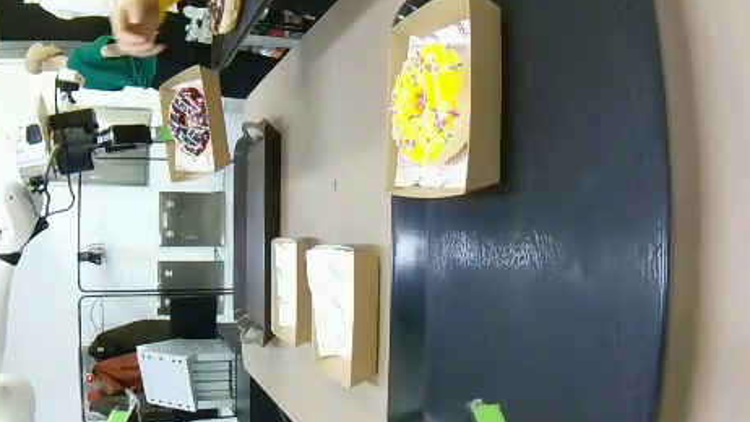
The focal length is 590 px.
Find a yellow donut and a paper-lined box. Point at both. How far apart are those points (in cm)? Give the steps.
Yellow donut: at (431, 88), depth ≈ 40.8 cm
Paper-lined box: at (341, 271), depth ≈ 62.5 cm
Offset in the image plane ≈ 14.6 cm
Depth offset = 62.5 − 40.8 = 21.7 cm
Total distance = √(offset in the image plane² + depth offset²) = √(14.6² + 21.7²) = 26.2 cm
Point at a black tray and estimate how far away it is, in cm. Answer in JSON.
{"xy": [528, 309], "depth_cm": 35.8}
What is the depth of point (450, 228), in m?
0.450
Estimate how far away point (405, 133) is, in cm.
44.7
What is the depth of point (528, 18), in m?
0.345
